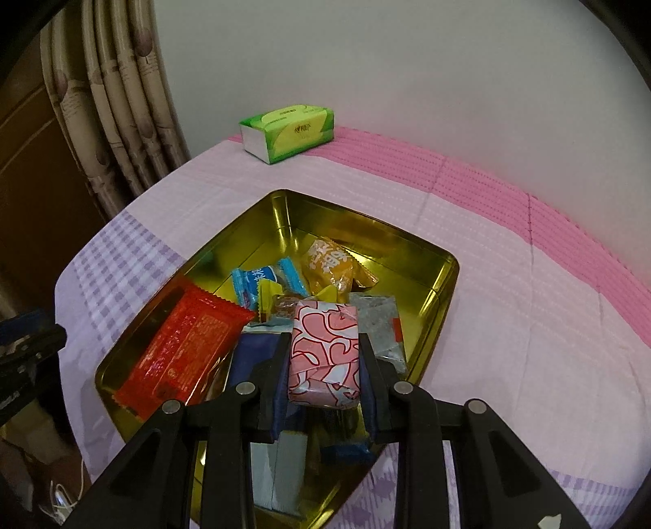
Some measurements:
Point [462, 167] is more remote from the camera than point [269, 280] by one hundred fifty-six millimetres.
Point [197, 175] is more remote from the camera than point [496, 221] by ninety-five millimetres.
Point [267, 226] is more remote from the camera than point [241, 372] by ninety-seven millimetres.
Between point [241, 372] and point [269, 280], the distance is seventy-one millimetres.
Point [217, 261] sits two hundred one millimetres from the camera.
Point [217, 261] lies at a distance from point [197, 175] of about two hundred fifty-two millimetres.
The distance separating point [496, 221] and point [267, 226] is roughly two hundred eighty millimetres.
